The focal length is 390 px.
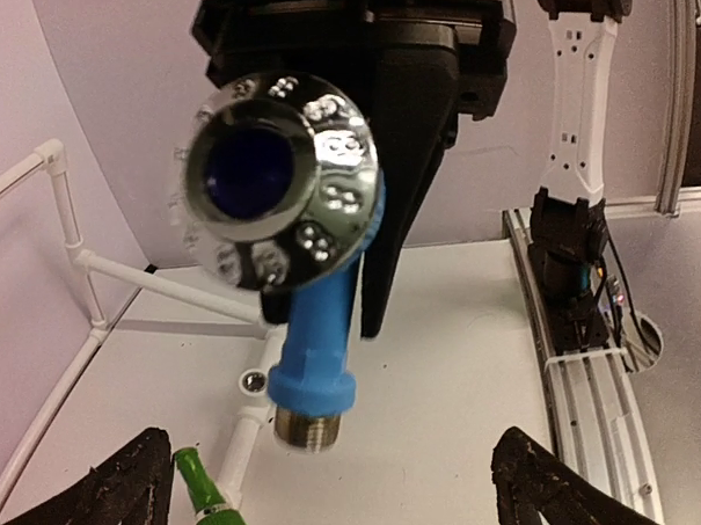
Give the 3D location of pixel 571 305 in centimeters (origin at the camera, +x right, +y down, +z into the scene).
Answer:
(27.2, 5.4, 43.3)

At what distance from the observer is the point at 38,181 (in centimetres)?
53.4

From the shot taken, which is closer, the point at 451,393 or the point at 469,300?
the point at 451,393

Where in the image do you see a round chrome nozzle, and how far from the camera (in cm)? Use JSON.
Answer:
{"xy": [279, 180], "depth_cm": 5.7}

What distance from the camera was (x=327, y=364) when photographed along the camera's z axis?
94 mm

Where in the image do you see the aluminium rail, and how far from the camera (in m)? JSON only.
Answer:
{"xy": [601, 386], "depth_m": 0.348}

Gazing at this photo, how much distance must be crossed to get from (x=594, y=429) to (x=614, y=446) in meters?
0.03

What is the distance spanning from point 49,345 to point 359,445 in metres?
0.56

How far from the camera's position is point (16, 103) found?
47.6 centimetres

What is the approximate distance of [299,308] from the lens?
9.4cm

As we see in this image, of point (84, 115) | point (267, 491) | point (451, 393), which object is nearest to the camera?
point (267, 491)

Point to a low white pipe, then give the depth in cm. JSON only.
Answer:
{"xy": [249, 427], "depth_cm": 40.4}

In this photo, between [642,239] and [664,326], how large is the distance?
0.18 meters

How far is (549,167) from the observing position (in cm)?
37.2

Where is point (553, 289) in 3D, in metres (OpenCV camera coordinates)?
(0.253, 0.034, 0.448)

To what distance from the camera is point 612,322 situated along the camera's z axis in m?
0.41

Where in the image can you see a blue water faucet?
(321, 328)

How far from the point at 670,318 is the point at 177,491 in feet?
2.07

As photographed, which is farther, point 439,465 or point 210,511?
point 439,465

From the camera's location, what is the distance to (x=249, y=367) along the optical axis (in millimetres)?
510

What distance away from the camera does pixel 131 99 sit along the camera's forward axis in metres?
0.59
